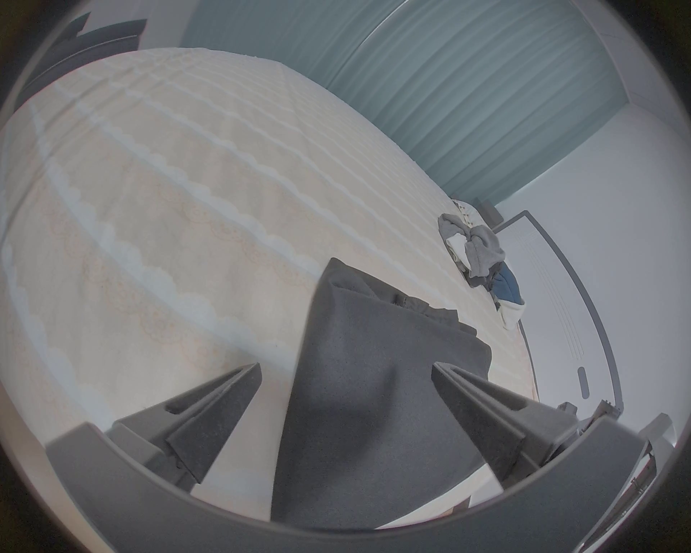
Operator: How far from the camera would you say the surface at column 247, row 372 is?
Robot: 7.7 cm
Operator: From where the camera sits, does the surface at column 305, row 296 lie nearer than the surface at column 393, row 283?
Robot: yes
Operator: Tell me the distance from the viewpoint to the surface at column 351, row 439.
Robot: 9.5 cm
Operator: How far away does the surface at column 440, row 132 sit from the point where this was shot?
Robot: 107.1 cm
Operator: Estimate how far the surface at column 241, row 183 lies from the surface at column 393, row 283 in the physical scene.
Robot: 19.2 cm
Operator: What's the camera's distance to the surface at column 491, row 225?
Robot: 125.6 cm
